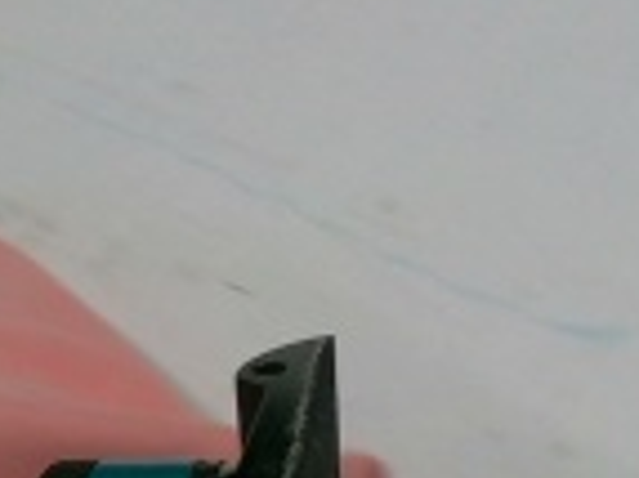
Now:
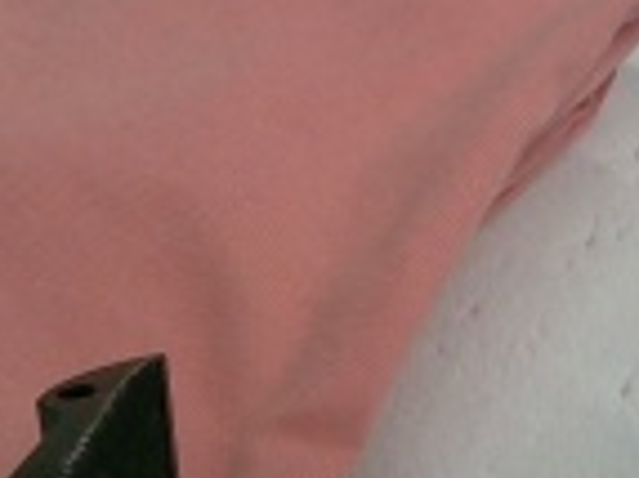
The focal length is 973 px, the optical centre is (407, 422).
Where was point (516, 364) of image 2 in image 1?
out of view
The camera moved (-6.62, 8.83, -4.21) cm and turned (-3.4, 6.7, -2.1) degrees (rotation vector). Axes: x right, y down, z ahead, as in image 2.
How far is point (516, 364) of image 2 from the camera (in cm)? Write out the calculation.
Match in image 1: out of view, so can't triangulate
Estimated depth ~ 16.1 cm
